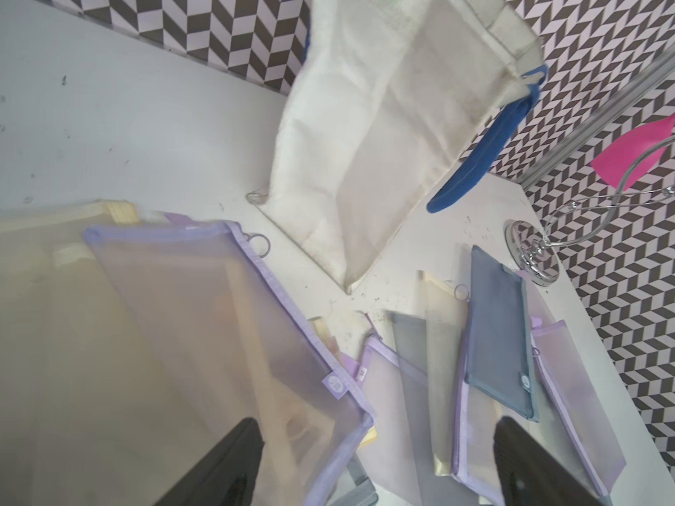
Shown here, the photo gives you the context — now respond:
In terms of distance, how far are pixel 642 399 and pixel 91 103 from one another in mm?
1020

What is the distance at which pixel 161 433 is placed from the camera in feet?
0.631

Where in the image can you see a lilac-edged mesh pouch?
[206, 315]

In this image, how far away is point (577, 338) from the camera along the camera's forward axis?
524 mm

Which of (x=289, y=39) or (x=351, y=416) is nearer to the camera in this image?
(x=351, y=416)

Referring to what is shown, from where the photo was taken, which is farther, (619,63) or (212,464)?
(619,63)

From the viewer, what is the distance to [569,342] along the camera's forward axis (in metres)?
0.450

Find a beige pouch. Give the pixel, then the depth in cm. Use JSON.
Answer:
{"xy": [22, 285], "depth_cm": 21.6}

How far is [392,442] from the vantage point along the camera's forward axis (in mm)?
268

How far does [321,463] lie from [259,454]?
0.490 feet

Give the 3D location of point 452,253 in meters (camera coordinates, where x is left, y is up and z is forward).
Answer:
(-0.199, -0.001, 0.471)

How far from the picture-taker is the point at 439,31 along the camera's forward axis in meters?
0.183

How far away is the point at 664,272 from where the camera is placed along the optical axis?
0.529 meters

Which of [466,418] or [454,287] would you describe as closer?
[466,418]

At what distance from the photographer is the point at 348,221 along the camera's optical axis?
30.4 cm

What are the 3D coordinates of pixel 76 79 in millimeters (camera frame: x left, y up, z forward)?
(266, 166, 323)

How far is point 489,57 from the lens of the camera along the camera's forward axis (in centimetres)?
17.0

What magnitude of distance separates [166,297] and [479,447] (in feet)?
1.118

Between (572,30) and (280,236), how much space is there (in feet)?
1.986
